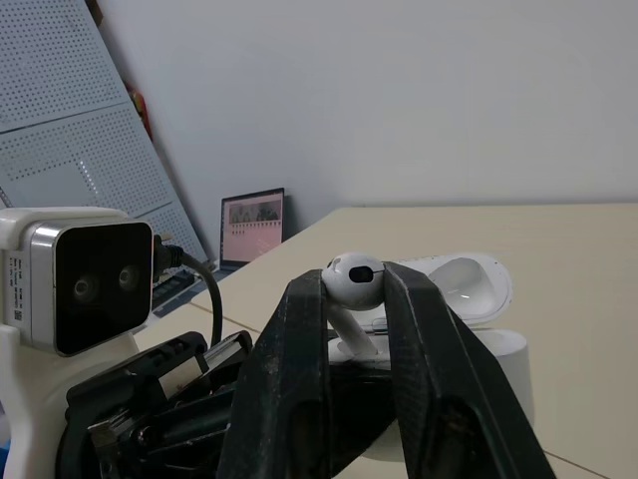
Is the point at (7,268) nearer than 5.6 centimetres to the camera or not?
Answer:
No.
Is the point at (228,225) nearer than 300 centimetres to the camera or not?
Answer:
Yes.
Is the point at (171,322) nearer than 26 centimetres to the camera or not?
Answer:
No.
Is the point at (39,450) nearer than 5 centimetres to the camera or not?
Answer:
No.
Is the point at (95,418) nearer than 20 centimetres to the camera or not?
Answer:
Yes.
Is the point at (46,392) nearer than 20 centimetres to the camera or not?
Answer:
Yes.
